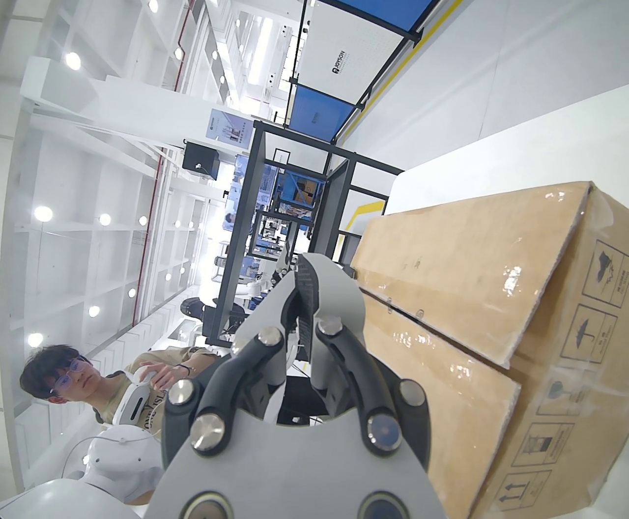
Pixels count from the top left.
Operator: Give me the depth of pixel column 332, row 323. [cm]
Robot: Maybe 8.1 centimeters.
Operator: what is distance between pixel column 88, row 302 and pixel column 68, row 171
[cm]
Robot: Roughly 206.3 centimeters in a straight line.
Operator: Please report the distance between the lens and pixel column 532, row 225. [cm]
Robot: 14.5 centimeters or so.
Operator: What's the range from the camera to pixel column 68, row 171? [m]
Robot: It's roughly 3.095 meters from the lens.
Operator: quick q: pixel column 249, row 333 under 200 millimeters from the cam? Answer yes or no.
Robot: Yes
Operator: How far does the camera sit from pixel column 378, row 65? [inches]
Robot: Roughly 80.0 inches from the viewpoint.
